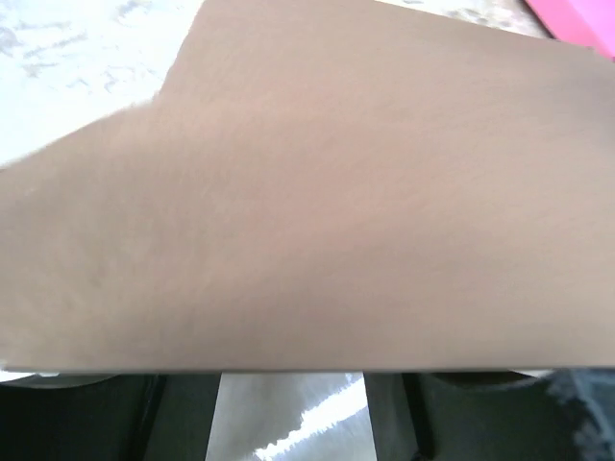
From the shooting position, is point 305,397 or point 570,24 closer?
point 305,397

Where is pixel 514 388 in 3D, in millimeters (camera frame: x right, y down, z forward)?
(23, 18, 42)

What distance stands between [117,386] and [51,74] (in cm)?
24.6

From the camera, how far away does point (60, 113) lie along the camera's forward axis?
224 mm

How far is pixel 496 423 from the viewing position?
4.7cm

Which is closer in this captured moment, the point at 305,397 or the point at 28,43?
the point at 305,397

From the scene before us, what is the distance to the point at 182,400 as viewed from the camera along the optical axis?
0.305ft

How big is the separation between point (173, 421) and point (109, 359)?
22mm

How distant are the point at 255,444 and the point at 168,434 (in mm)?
125

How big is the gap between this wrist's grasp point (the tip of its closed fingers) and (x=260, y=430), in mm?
94

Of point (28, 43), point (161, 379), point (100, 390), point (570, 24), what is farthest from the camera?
point (570, 24)

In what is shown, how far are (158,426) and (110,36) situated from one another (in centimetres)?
26.3

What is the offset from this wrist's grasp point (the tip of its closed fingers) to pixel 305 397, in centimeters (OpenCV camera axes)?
(0.3, 6.6, 5.7)

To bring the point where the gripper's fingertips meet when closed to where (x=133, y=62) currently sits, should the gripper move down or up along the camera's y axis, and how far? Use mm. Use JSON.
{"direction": "up", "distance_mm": 138}

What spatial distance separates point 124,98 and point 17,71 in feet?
0.20

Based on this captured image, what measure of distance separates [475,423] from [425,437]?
17 millimetres

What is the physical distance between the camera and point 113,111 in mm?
232

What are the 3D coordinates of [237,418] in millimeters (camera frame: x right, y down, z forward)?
(-40, 96, 194)

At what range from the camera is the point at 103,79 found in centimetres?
23.7

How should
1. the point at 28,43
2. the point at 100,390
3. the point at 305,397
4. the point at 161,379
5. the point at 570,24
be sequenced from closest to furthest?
the point at 100,390 → the point at 161,379 → the point at 305,397 → the point at 28,43 → the point at 570,24

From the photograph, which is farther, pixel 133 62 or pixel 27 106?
pixel 133 62

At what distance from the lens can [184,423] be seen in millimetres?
95

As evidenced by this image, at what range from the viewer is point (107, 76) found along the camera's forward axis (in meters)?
0.24

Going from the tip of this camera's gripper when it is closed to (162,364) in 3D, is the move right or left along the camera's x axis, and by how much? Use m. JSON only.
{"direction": "left", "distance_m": 0.025}

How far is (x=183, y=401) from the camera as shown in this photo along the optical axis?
94 millimetres

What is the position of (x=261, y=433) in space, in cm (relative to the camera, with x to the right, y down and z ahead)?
(-2.7, 10.5, 19.5)

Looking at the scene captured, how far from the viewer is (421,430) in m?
0.07
